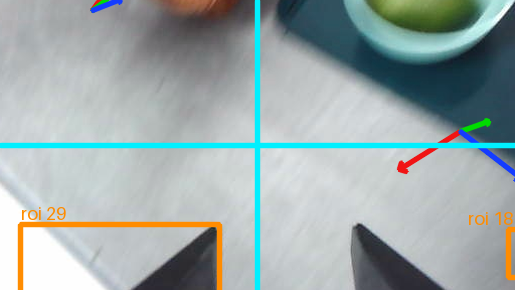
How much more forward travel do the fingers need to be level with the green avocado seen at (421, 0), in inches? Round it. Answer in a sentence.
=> Depth-wise, along the approach, the green avocado seen at (421, 0) lies in front of the fingers by 10 inches.
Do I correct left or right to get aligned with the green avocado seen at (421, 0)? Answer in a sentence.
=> Relative to the gripper, the green avocado seen at (421, 0) is on the right.
